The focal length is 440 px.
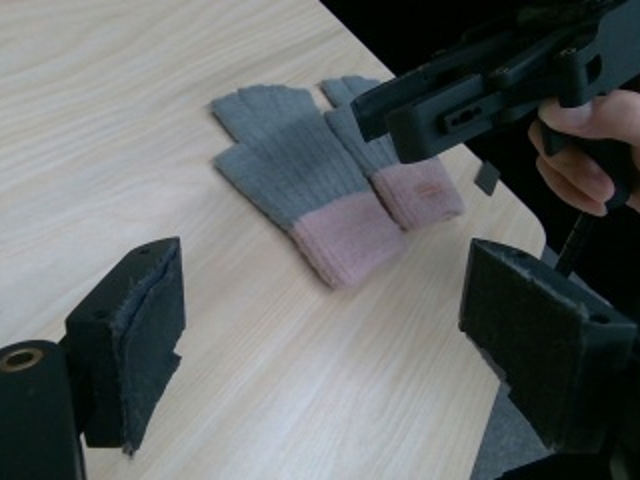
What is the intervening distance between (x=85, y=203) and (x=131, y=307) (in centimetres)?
17.8

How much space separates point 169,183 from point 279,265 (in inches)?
3.20

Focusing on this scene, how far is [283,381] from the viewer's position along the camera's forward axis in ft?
0.751

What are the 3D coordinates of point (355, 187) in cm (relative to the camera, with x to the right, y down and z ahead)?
(2.4, -3.8, 31.2)

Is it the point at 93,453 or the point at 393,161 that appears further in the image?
the point at 393,161

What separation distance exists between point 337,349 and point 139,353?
7.67 inches

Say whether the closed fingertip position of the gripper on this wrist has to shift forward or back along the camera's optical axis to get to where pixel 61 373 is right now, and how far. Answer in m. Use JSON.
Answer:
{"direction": "back", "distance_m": 0.056}

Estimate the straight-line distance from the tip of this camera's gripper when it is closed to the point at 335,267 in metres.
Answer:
0.147

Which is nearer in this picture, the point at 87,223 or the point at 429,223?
the point at 87,223

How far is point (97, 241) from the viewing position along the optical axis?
0.212m

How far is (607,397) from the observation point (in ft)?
0.240

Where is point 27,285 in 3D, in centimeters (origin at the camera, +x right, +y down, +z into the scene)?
(-13.3, 2.0, 18.6)

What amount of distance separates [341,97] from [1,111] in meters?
0.246

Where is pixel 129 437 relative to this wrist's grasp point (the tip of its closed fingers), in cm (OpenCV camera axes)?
(-3.2, 2.5, -4.6)

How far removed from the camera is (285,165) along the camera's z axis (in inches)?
11.43

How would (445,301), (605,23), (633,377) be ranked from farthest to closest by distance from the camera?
(445,301) → (605,23) → (633,377)

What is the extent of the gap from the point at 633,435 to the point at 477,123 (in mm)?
139

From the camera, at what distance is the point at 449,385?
0.287 meters

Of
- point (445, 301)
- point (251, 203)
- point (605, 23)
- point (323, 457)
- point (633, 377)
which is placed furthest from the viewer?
point (445, 301)

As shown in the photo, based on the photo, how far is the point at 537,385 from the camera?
3.18 inches

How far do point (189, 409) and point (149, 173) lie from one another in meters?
0.133

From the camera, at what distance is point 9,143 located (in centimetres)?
21.1

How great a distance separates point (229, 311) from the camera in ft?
0.760

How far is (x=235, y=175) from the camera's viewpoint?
0.269m

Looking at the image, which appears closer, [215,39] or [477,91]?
[477,91]

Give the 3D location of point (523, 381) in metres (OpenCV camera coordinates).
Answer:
(0.038, 0.027, 0.084)

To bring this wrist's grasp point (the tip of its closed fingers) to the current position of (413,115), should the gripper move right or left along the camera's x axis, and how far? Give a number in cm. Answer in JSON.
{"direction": "right", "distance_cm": 3.6}
